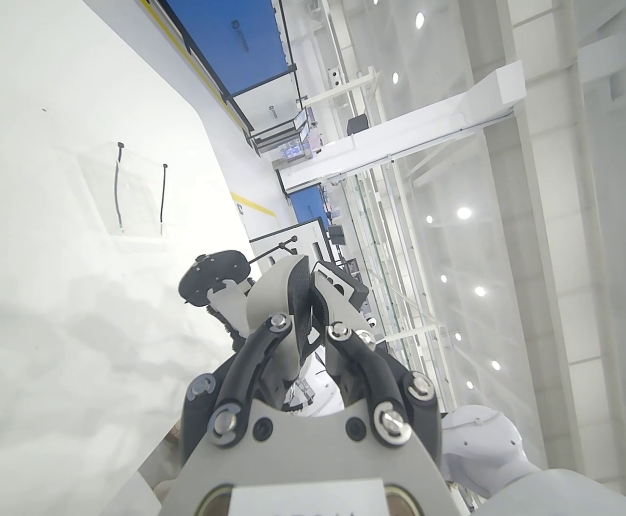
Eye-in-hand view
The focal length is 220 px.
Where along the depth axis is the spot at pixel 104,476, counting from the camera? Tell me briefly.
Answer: The depth of the spot at pixel 104,476 is 0.18m.
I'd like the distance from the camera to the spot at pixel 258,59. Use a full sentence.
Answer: The photo places the spot at pixel 258,59 at a depth of 1.73m.
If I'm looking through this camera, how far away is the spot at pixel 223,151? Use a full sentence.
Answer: The spot at pixel 223,151 appears at a camera distance of 1.62m.
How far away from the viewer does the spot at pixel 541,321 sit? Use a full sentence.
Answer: The spot at pixel 541,321 lies at roughly 3.26m from the camera.
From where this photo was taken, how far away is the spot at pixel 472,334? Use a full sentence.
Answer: From the viewpoint of this photo, the spot at pixel 472,334 is 4.09m away.
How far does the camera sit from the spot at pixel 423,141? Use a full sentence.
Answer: The estimated depth of the spot at pixel 423,141 from the camera is 2.87m.
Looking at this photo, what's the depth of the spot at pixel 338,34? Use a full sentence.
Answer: The estimated depth of the spot at pixel 338,34 from the camera is 3.75m.
